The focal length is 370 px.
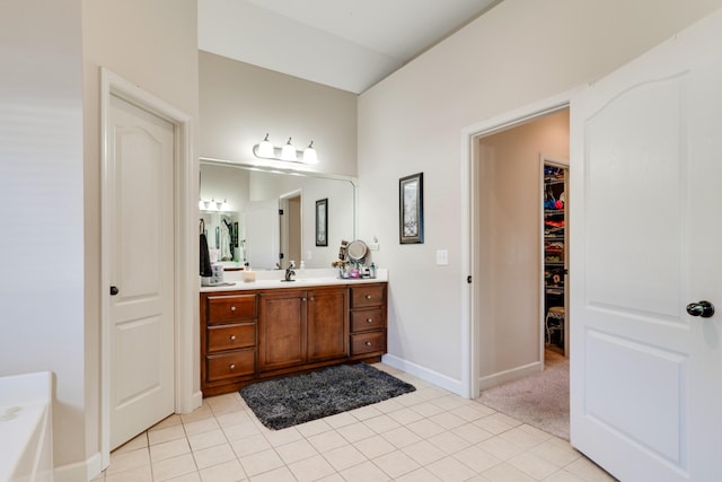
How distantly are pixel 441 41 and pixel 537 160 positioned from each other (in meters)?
1.39

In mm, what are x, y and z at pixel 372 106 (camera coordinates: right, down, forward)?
(126, -1423, 3914)

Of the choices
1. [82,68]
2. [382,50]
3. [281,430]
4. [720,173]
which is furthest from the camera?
[382,50]

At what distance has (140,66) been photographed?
217 centimetres

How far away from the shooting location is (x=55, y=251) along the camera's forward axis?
174 centimetres

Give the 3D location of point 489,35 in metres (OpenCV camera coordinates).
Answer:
(0.93, -1.48, 2.67)

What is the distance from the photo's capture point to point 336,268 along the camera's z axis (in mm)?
4012

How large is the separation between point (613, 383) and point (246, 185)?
3.14m

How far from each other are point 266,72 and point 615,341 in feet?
11.5

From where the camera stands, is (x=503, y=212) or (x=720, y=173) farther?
(x=503, y=212)

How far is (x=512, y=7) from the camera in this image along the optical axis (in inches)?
98.1

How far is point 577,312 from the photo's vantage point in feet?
6.79

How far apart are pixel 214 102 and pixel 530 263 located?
3218 mm

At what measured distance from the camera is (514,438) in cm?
224

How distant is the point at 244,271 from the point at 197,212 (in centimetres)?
91

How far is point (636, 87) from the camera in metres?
1.74

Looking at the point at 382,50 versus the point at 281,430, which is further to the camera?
the point at 382,50

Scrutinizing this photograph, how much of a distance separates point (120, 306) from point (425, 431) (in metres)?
1.99

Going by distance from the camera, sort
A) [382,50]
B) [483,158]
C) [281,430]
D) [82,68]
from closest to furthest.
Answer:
[82,68], [281,430], [483,158], [382,50]

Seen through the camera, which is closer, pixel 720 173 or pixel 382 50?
pixel 720 173

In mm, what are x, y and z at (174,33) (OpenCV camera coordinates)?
(-1226, -1363, 2424)

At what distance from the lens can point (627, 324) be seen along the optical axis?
1.76 meters

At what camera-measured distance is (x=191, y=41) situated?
2564mm
